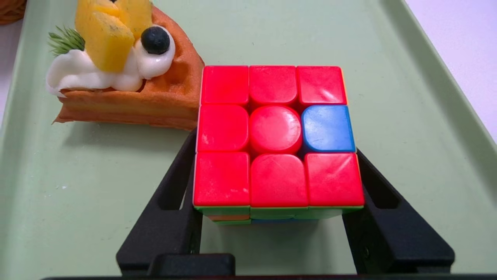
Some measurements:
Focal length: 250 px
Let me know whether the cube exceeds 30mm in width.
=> Nope.
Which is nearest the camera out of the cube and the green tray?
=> It looks like the cube is nearer.
